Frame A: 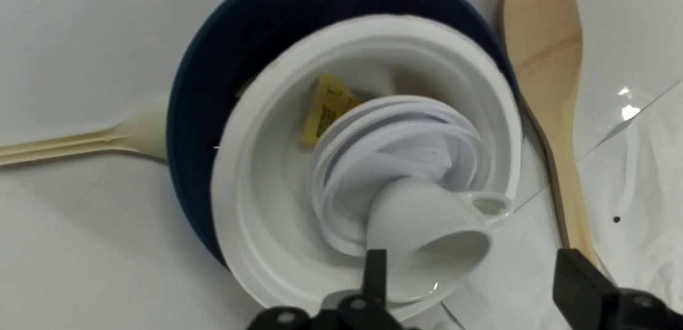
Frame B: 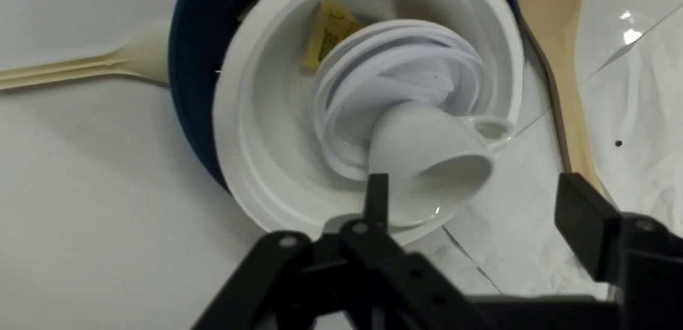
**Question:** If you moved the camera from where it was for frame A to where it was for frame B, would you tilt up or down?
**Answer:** down

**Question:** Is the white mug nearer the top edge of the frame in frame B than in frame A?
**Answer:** yes

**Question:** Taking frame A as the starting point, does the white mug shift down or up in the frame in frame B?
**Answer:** up

